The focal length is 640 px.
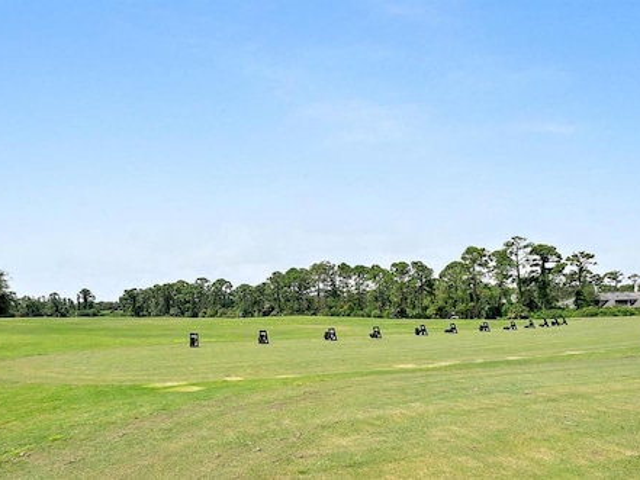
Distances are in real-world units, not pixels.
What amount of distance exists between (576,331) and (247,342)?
32123 mm

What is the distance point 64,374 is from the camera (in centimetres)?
2866

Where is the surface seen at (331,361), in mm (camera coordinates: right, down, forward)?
(569, 6198, 32512)

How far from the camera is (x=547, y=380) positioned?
69.6ft

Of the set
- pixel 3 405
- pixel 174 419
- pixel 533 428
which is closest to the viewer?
pixel 533 428

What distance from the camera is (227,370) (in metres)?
29.3

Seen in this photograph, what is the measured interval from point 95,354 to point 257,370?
1678 centimetres

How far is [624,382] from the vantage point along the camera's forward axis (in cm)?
2052

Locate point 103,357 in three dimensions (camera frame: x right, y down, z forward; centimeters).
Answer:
(-1317, 718, 3831)

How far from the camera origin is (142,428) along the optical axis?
1558 cm

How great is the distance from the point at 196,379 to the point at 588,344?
27.2 meters

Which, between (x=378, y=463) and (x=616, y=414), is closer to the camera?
(x=378, y=463)

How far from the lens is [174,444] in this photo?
1365cm

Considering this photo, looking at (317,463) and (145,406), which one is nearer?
(317,463)

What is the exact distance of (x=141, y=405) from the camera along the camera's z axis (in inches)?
755

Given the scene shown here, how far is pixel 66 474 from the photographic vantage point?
1172cm

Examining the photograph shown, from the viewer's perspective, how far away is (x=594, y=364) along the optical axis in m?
26.5

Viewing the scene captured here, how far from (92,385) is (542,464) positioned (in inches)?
733

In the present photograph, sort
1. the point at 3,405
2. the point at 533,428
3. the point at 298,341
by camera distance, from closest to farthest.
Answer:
the point at 533,428, the point at 3,405, the point at 298,341

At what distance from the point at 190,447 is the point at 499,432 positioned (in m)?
6.42

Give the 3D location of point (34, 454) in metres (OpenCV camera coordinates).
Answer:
(-6.18, 4.65, 13.52)

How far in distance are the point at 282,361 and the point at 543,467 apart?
76.4 feet

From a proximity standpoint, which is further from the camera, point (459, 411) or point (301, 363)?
point (301, 363)
